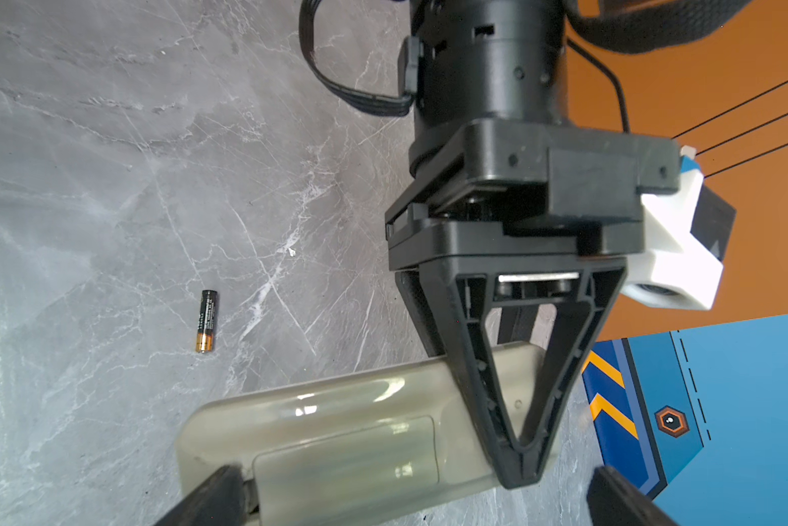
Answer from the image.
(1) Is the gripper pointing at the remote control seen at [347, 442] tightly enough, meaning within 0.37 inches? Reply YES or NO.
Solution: NO
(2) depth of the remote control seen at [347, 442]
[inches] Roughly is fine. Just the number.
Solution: 4
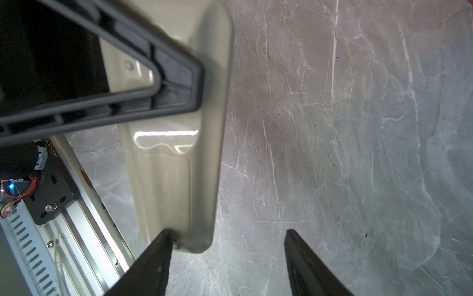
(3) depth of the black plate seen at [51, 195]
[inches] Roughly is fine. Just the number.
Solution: 10
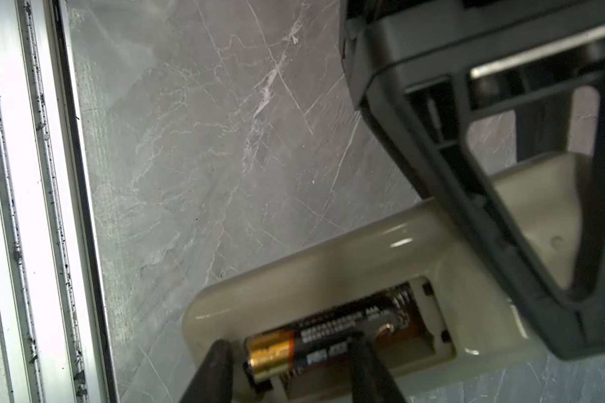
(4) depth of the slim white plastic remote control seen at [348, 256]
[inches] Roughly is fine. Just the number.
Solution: 4
